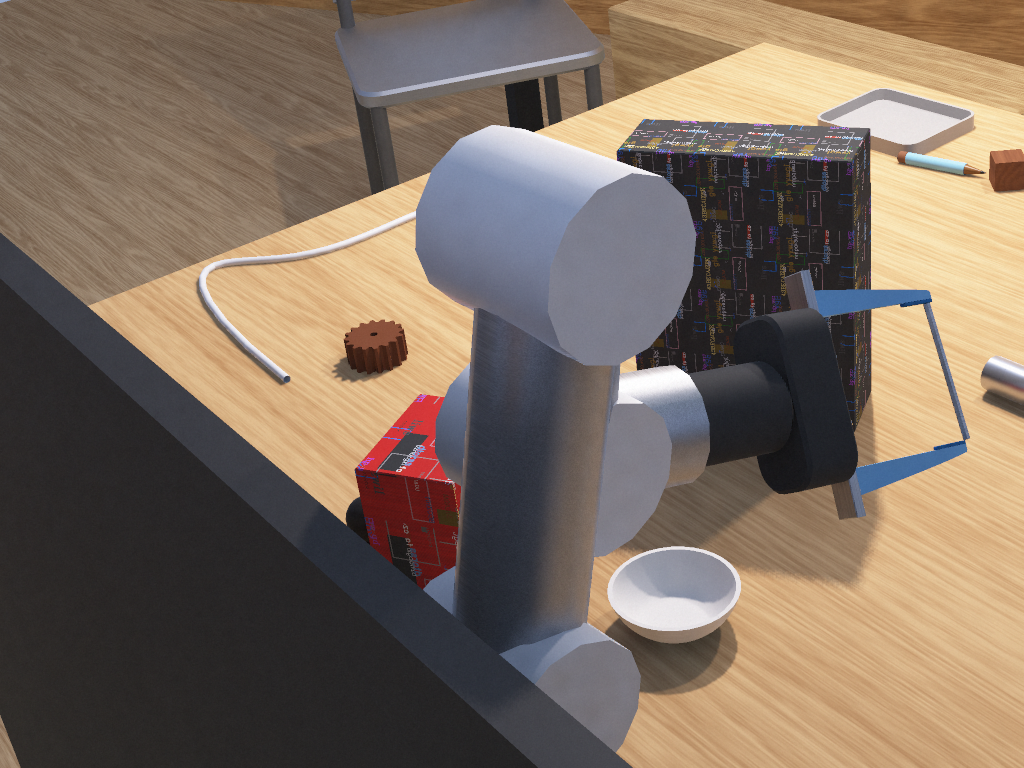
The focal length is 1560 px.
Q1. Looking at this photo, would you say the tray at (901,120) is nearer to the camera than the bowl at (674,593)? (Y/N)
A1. N

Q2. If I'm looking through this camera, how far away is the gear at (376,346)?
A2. 1.29 m

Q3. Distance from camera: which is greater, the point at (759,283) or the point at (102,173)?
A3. The point at (102,173)

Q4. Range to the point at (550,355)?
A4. 0.61 m

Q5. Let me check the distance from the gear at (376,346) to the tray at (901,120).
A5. 0.65 m

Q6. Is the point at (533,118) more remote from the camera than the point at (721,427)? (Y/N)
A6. Y

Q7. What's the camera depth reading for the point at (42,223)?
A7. 3.52 m

